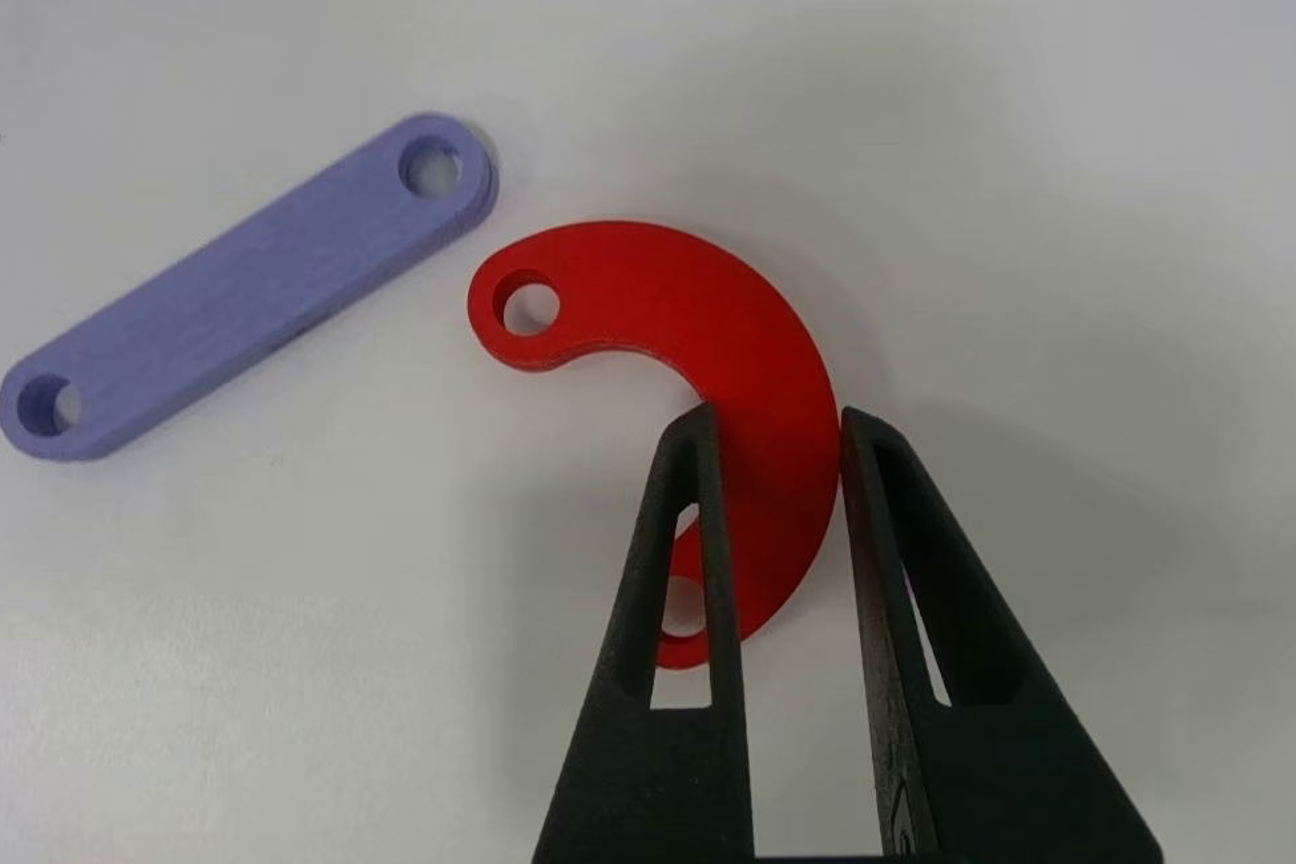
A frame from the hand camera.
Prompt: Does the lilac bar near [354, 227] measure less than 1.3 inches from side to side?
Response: Yes

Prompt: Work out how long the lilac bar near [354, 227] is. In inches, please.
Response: The span of the lilac bar near [354, 227] along its longest direction is 3.5 inches.

